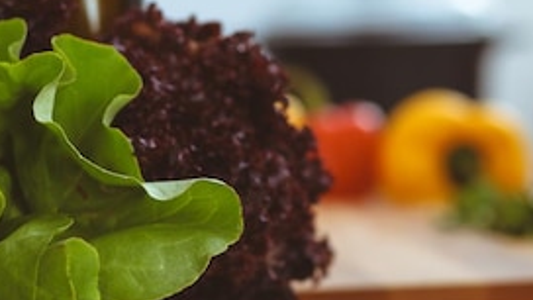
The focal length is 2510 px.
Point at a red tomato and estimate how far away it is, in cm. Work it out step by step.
Pixel: (349, 146)
Opposite edges: (345, 102), (353, 197)
Size in pixels = √((353 - 345)² + (197 - 102)²) = 95 px
Actual size ≈ 6.0 cm
Depth = focal length · actual size / size in pixels = 2510 · 6.0 / 95 = 158.5 cm
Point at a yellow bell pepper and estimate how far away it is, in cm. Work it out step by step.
Pixel: (449, 148)
Opposite edges: (381, 151), (528, 144)
Size in pixels = √((528 - 381)² + (151 - 144)²) = 147 px
Actual size ≈ 9.3 cm
Depth = focal length · actual size / size in pixels = 2510 · 9.3 / 147 = 158.8 cm
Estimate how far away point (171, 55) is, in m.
0.889
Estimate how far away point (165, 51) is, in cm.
89.4
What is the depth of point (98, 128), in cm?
83.7
